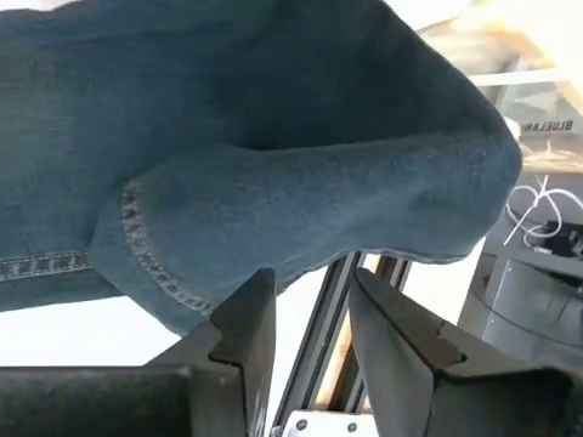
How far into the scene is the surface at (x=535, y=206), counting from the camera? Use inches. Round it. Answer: 77
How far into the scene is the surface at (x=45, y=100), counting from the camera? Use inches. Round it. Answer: 8
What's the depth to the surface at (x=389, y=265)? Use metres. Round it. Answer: 0.34
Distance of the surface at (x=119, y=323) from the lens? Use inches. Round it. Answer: 10
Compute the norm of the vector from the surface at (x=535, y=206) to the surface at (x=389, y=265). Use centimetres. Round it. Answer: 197
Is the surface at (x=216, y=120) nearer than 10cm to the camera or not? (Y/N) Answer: N.
